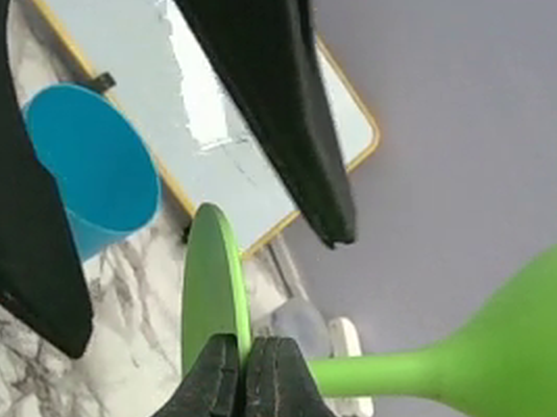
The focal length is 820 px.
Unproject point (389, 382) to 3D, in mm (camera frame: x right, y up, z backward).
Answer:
(23, -37, -171)

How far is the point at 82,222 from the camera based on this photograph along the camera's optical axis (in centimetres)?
36.7

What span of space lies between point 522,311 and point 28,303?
0.108m

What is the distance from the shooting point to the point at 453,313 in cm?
75.1

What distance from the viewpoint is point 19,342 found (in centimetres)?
51.8

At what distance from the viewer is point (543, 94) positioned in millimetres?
712

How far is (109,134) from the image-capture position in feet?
1.457

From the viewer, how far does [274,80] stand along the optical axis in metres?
0.148

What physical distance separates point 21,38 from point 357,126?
31.0cm

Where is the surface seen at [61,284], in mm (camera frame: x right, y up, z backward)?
(-51, -18, -192)

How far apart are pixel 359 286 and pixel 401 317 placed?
0.173 ft

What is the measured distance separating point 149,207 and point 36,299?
9.48 inches

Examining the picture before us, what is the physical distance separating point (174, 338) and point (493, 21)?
396mm

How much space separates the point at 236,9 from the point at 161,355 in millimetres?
503

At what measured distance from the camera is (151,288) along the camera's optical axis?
64.4cm

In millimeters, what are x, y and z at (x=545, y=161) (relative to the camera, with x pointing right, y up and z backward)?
(231, 40, -710)

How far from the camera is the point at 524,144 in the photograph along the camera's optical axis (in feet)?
2.364

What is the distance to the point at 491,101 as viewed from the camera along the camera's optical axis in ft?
2.422
